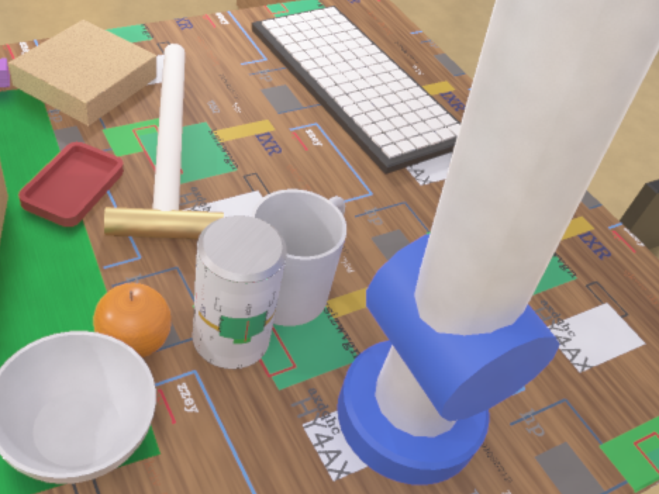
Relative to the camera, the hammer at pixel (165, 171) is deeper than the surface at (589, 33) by 41.8 centimetres.
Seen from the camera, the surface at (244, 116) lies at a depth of 81.2 centimetres.
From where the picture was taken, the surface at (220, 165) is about 74.9 centimetres away.
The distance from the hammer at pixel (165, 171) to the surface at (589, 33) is 49.1 centimetres.
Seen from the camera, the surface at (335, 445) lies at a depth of 55.4 centimetres.
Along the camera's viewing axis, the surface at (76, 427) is 51.9 centimetres out.
